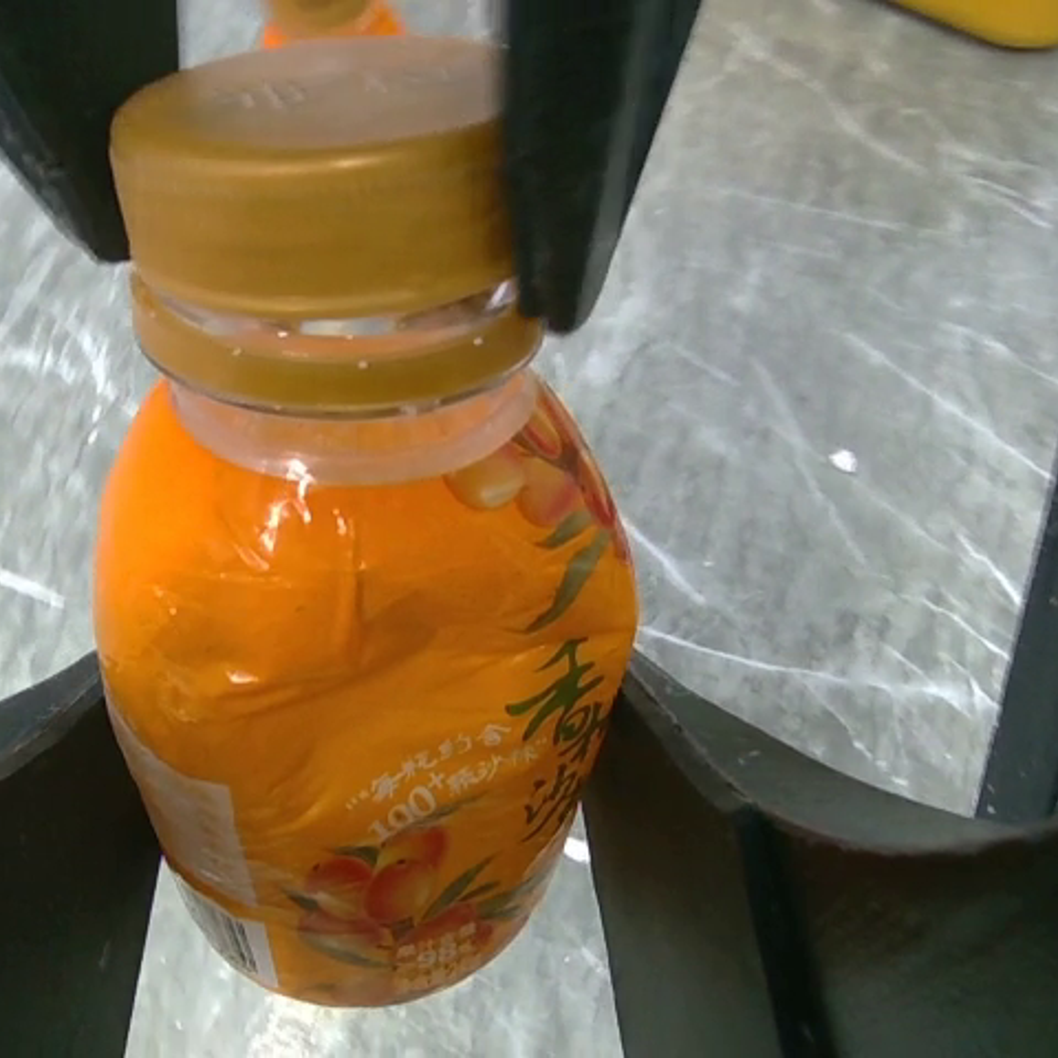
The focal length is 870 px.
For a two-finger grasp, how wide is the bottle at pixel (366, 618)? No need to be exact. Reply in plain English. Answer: Around 55 mm, I'd say.
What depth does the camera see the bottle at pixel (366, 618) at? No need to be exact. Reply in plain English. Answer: Estimated at 82 mm.
